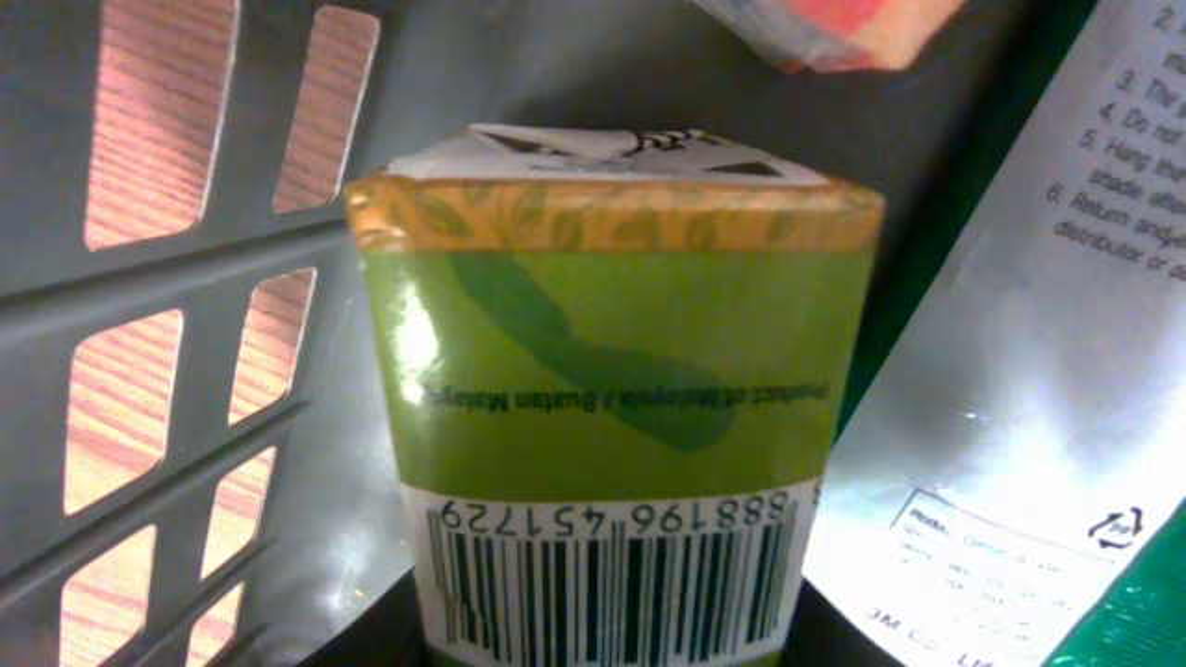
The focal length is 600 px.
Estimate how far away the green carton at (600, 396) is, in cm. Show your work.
True size ≈ 4.1 cm
Edge pixels: (386, 396), (840, 396)
Size in pixels = 840 - 386 = 454 px
Distance from the camera = focal length · true size / size in pixels = 600 · 4.1 / 454 = 5.4 cm
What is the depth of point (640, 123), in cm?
8.9
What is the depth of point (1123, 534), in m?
0.091
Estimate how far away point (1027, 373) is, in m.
0.085
